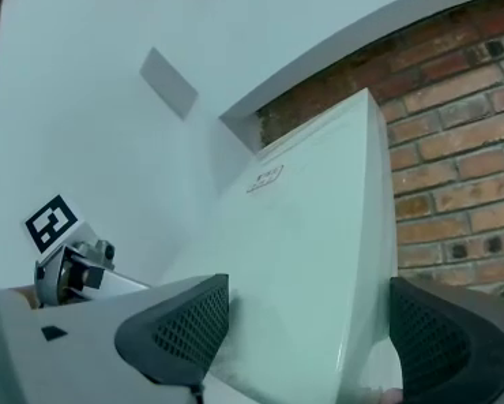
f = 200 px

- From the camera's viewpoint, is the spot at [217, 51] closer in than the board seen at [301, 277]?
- No.
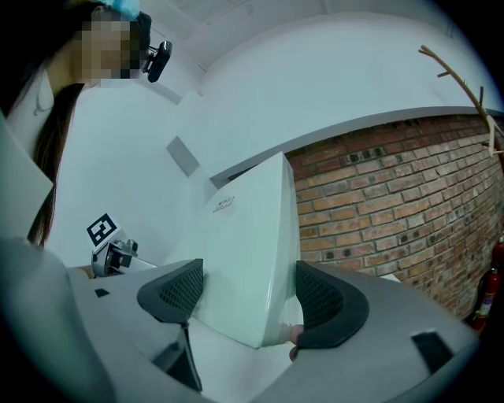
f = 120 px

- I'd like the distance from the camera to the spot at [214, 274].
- 9.1 cm.
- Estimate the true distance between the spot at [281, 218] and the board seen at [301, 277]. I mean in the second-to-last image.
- 4.2 cm.
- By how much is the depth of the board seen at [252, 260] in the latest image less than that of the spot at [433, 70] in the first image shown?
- 19.4 cm.
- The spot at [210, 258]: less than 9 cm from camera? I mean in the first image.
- No.
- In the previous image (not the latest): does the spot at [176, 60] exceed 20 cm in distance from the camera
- Yes.
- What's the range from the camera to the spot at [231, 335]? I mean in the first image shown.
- 9.7 cm.
